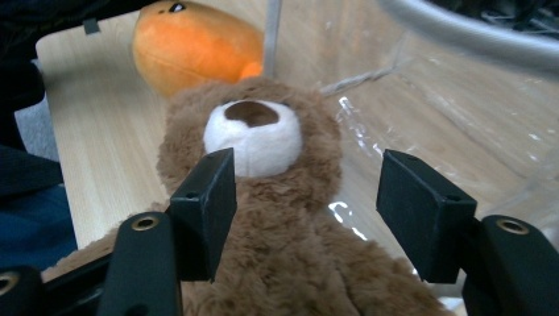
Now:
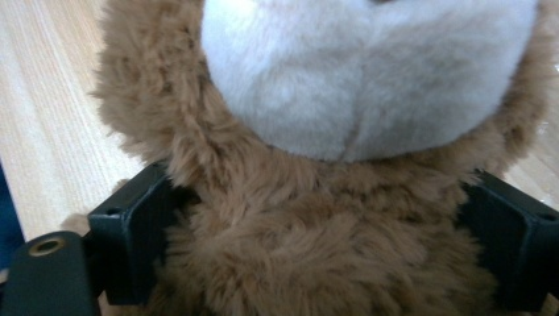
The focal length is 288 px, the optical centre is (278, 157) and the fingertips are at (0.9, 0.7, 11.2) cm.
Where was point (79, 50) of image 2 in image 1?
[126, 155]
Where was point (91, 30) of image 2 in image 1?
[134, 145]
